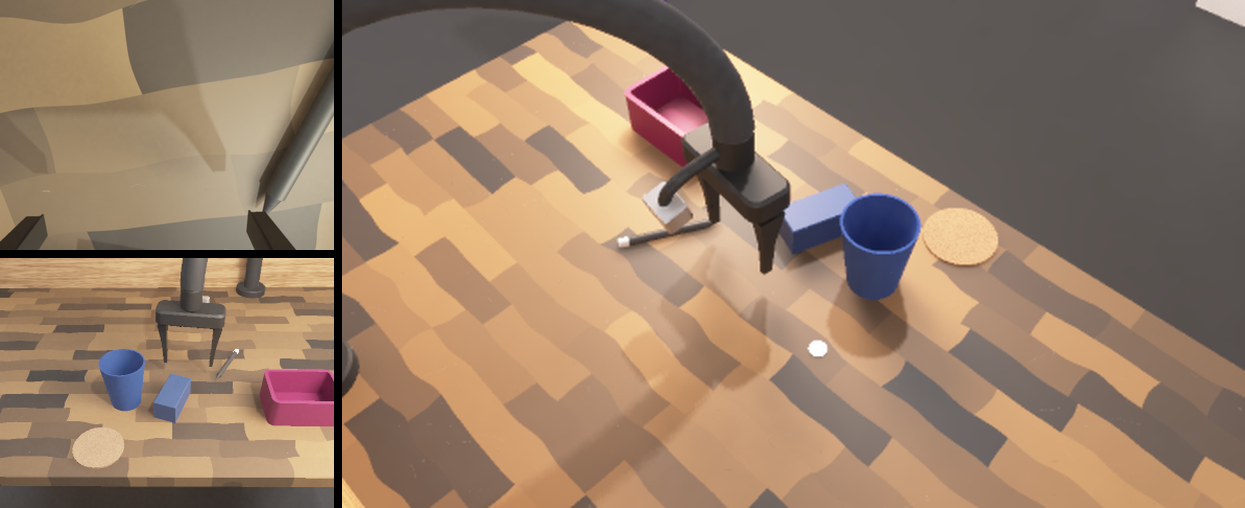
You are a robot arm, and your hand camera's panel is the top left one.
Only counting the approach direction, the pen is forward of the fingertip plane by 2 centimeters.
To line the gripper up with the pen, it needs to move 8 centimeters to the right.
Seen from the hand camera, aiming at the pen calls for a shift up.
